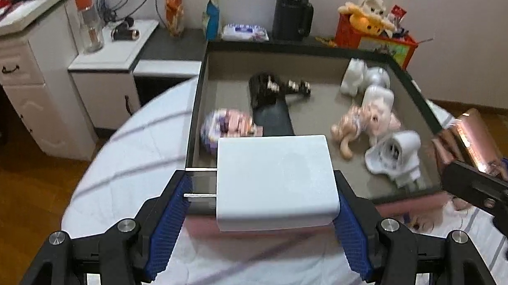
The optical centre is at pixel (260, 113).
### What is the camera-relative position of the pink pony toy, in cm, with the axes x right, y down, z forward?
(12.1, 1.8, 26.2)

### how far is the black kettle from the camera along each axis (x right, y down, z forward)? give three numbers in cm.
(14.2, -36.8, 95.0)

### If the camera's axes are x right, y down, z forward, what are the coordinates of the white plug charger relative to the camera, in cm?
(0.8, 2.8, 9.6)

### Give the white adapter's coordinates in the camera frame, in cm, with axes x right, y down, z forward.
(15.0, 4.9, 23.9)

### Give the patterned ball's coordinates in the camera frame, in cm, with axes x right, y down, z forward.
(-2.9, 1.6, 26.0)

